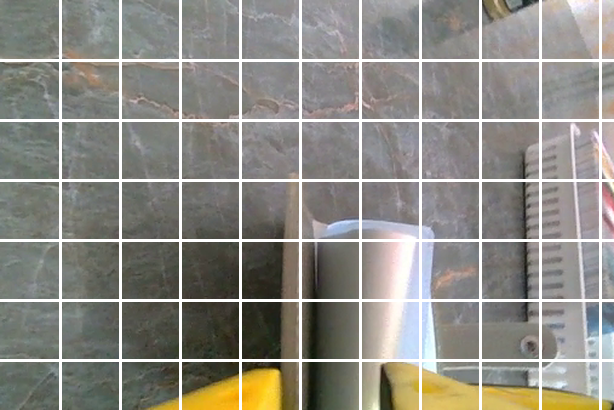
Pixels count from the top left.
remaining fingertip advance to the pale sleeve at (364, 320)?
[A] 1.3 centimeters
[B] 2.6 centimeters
A
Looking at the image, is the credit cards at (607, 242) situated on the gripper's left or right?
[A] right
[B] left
A
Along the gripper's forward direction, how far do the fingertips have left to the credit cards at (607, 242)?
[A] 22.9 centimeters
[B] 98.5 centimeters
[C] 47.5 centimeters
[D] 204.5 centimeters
A
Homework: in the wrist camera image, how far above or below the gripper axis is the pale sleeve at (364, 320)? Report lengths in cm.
Up by 0.6 centimeters
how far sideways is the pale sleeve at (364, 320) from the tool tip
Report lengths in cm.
Right by 0.7 centimeters
